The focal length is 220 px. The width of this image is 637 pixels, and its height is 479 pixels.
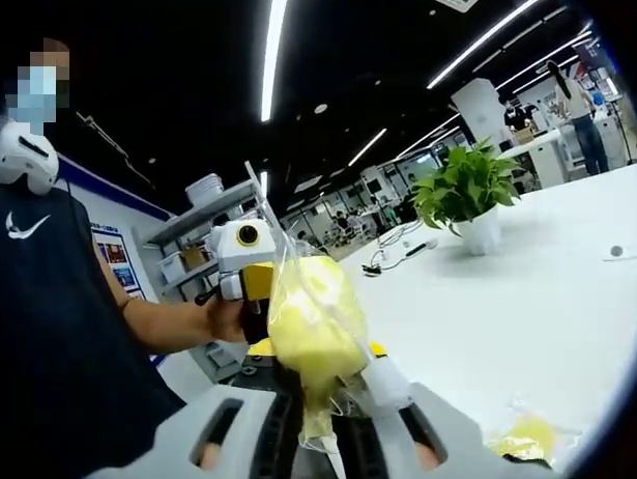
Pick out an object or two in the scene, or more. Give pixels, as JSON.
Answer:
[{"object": "worktop", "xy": [501, 303]}, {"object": "soft yellow silicone block", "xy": [305, 330]}, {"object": "potted plant", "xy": [467, 195]}]

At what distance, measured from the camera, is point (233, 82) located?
5.848 feet

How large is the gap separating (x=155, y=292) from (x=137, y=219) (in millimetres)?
973

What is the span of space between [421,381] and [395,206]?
16.173ft

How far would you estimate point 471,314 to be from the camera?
1.159 ft

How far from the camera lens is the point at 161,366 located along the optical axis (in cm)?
128.7

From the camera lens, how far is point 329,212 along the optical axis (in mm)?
5766

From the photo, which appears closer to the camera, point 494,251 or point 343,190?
point 494,251

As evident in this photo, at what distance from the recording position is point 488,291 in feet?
1.23

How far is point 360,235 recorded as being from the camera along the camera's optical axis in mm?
5405

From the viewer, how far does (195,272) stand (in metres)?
1.82

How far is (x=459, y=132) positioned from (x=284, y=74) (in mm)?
4693

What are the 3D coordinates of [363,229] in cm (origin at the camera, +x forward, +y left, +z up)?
(540.7, -111.8, 24.7)

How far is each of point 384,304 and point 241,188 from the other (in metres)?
1.78

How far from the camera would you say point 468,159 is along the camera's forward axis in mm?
455

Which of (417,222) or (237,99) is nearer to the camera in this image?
(417,222)

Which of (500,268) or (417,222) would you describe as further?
(417,222)

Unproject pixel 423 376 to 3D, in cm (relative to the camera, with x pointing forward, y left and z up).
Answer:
(29.0, -18.0, -23.7)
